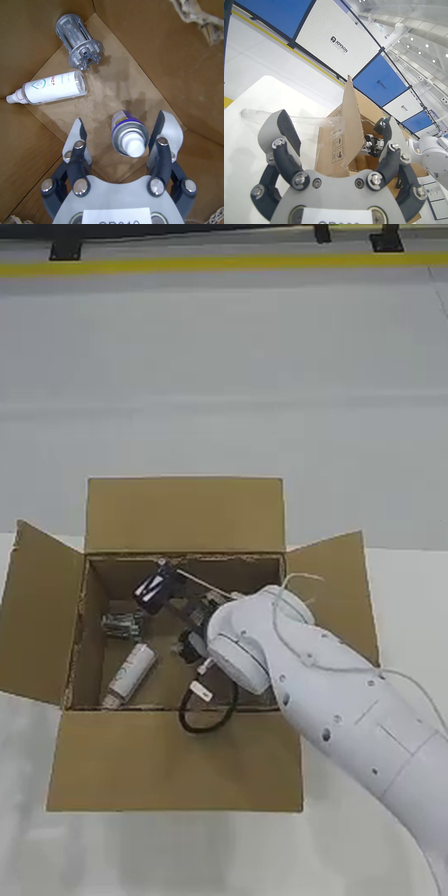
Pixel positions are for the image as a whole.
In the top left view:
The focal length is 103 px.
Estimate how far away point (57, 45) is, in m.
0.173
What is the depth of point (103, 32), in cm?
17.5
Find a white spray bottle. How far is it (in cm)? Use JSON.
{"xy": [52, 88], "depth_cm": 15.6}
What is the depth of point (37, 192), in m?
0.122
